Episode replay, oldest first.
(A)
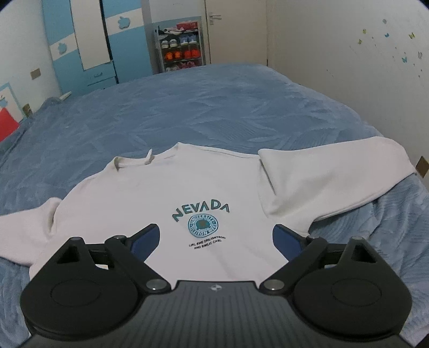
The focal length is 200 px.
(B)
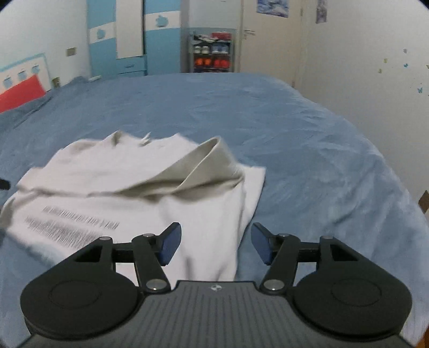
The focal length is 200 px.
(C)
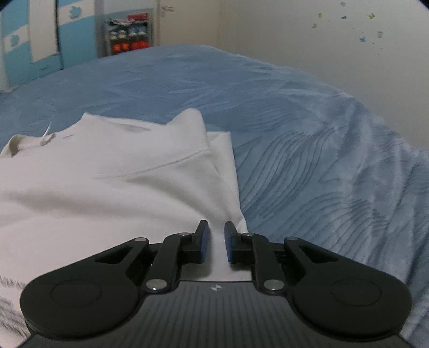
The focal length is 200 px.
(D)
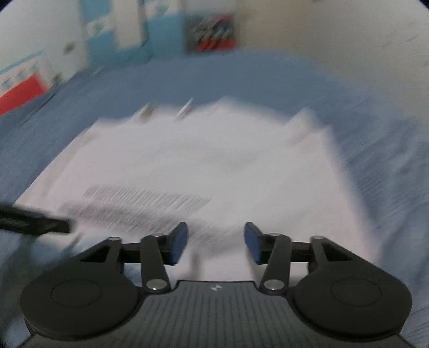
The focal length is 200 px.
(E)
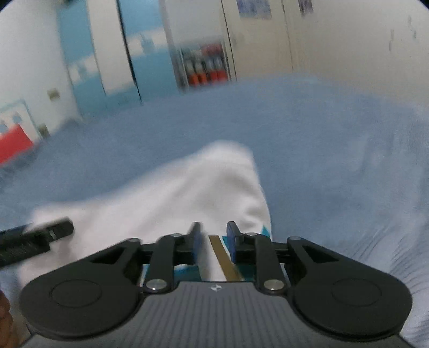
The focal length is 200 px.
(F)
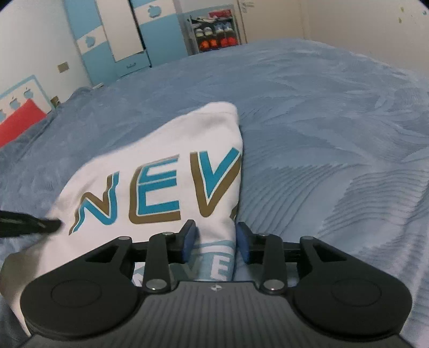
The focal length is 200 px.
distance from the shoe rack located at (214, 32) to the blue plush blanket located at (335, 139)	211.7 centimetres
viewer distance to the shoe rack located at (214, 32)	168.1 centimetres
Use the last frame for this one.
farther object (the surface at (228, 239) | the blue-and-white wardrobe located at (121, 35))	the blue-and-white wardrobe located at (121, 35)
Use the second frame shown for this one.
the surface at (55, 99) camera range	86.8 centimetres
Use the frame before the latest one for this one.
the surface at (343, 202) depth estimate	15.9 centimetres
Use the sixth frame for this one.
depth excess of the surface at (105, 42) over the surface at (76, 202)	117.3 centimetres
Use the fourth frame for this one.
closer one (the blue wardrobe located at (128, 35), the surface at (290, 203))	the surface at (290, 203)
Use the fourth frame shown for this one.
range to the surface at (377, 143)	23.7 centimetres
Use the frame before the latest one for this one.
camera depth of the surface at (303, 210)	16.7 centimetres
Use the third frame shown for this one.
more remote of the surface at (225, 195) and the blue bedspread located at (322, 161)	the blue bedspread located at (322, 161)
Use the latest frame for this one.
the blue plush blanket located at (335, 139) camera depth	19.5 centimetres
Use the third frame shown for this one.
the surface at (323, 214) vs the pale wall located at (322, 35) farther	the pale wall located at (322, 35)
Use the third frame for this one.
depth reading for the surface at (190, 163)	14.5 centimetres
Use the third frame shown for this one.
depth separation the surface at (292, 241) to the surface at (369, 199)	5.6 centimetres
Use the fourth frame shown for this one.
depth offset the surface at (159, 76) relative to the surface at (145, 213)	43.2 centimetres
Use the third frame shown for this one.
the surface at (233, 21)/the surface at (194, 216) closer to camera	the surface at (194, 216)
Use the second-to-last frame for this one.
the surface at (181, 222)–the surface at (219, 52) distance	217.9 centimetres
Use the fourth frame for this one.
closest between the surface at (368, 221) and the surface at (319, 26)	the surface at (368, 221)
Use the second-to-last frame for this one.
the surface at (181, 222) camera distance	15.0 centimetres
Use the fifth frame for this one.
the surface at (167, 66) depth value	156.6 centimetres
